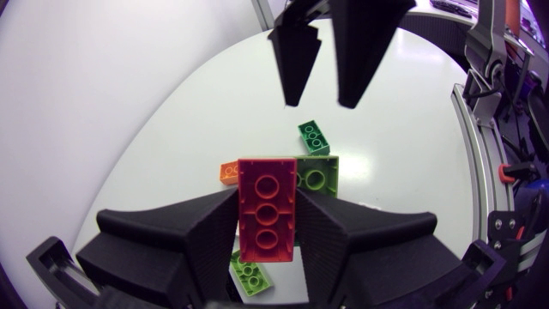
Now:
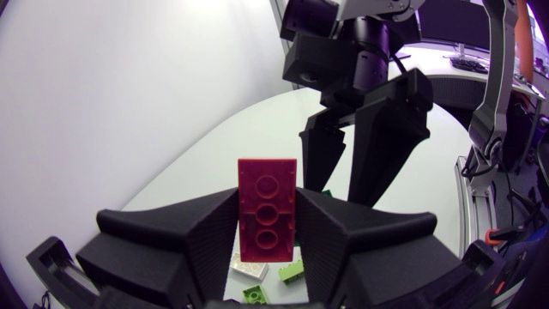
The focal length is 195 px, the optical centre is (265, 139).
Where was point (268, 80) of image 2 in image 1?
[236, 26]
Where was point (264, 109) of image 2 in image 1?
[233, 53]
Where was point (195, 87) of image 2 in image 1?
[156, 42]
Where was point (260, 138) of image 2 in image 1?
[230, 81]
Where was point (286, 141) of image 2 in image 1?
[259, 78]
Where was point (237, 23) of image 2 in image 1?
out of view
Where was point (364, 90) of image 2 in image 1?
out of view
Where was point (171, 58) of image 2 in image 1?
[128, 18]
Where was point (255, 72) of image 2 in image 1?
[220, 19]
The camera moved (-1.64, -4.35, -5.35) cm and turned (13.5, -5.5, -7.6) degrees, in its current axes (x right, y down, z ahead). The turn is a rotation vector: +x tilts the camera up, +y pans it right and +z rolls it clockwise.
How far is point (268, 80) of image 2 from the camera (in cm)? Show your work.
Match in image 1: (236, 26)
Lens distortion: too large to triangulate
Estimated depth ~ 113.1 cm
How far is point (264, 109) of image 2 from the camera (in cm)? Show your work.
Match in image 1: (233, 53)
Lens distortion: too large to triangulate
Estimated depth ~ 84.6 cm
